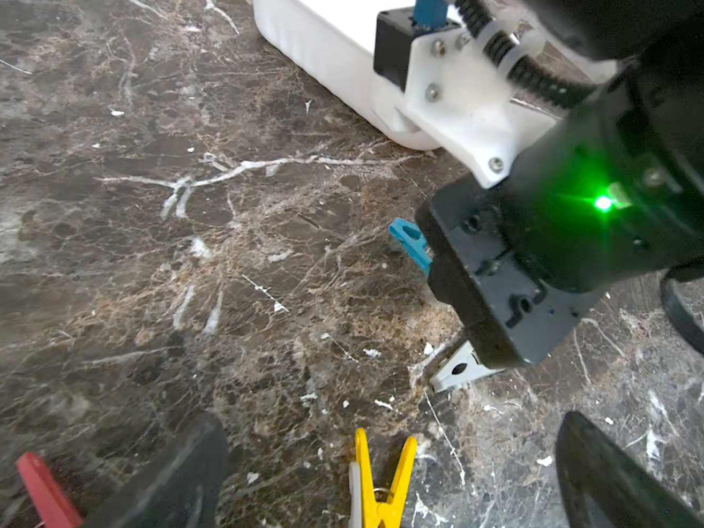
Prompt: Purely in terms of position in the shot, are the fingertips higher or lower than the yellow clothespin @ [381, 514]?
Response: higher

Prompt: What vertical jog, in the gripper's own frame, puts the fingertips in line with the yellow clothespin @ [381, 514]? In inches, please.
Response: down by 4

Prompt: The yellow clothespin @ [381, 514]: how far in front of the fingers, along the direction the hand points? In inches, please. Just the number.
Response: 1

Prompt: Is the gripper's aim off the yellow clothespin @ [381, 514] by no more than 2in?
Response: no

